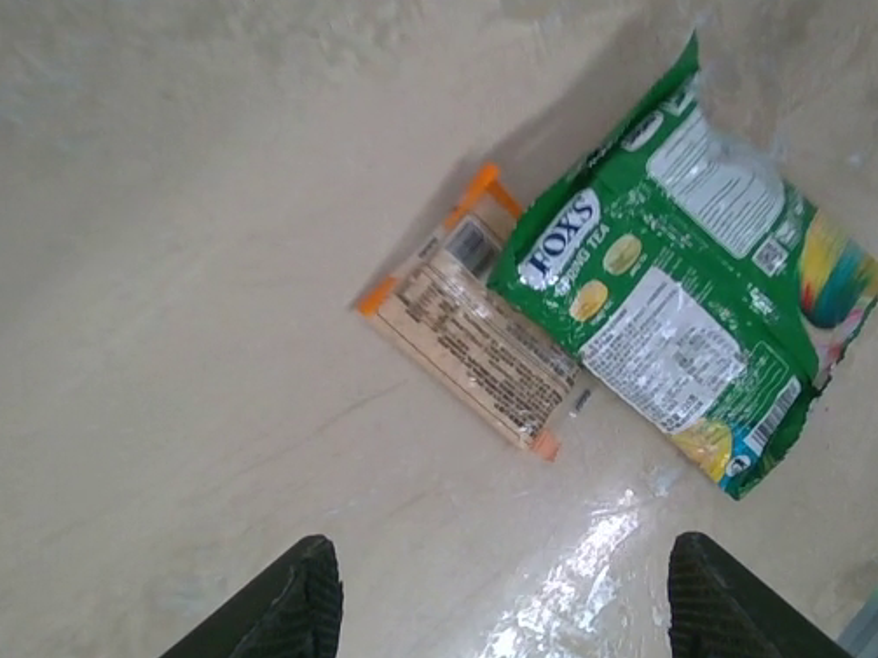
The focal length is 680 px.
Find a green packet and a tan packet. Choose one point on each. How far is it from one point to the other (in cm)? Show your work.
Green packet: pixel (669, 262), depth ~ 27.1 cm
Tan packet: pixel (507, 370), depth ~ 27.2 cm
Gap across the image ~ 7.8 cm
Depth gap = 27.2 - 27.1 = 0.1 cm
Total distance = sqrt(gap across the image**2 + depth gap**2) = sqrt(7.8**2 + 0.1**2) = 7.8 cm
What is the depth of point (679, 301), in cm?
27.3
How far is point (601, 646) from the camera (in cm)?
29.1
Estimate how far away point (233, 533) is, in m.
0.254
